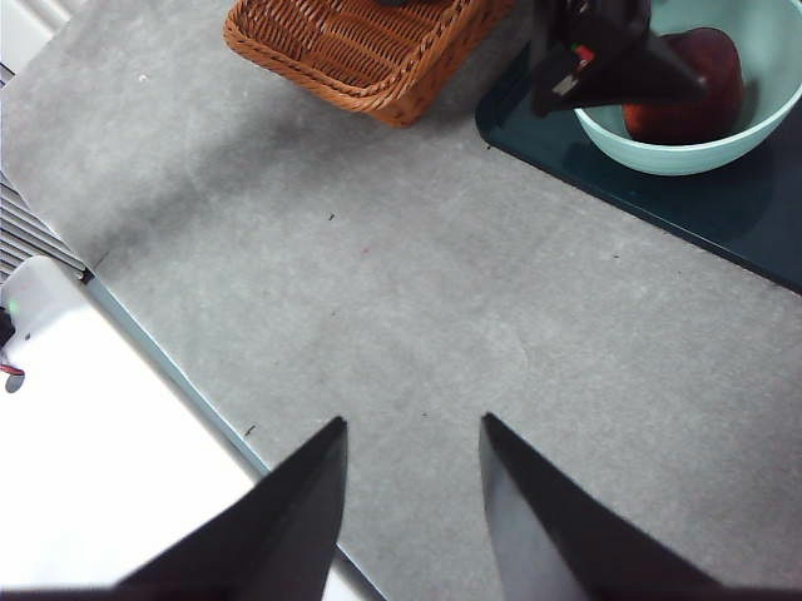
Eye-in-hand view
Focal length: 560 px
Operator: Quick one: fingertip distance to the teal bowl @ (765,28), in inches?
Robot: Distance is 12.3 inches.
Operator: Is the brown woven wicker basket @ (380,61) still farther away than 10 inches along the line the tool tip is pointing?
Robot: yes
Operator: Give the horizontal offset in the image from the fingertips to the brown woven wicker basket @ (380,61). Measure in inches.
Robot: 0.9 inches left or so.
